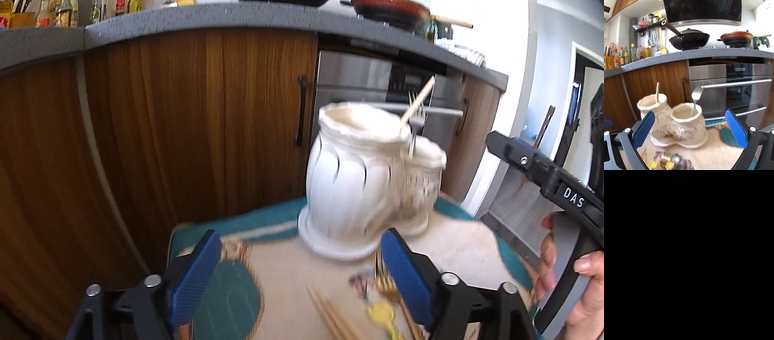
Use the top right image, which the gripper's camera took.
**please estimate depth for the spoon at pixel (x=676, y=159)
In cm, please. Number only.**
17.2

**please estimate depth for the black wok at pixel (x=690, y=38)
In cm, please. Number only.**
58.0

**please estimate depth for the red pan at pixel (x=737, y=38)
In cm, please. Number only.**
55.5

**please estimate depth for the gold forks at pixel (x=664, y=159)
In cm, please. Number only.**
17.1

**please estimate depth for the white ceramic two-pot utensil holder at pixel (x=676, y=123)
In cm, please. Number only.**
18.8

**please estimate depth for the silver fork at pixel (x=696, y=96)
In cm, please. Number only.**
23.0

